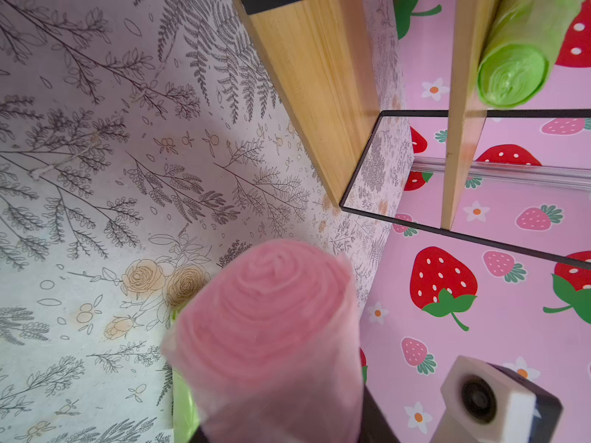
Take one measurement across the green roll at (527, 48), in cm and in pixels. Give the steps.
Physical size ≈ 4.3 cm
Opposite edges: (491, 31), (554, 61)
Size in pixels = √((554 − 491)² + (61 − 31)²) = 70 px
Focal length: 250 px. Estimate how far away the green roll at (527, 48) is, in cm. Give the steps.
Distance from the camera = focal length × physical size / size in pixels = 250 × 4.3 / 70 = 15.4 cm
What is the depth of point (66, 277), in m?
0.156
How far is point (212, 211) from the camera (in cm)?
23.1
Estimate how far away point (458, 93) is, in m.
0.169
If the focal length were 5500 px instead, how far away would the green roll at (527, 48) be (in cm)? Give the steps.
Distance from the camera = focal length × physical size / size in pixels = 5500 × 4.3 / 70 = 337.9 cm
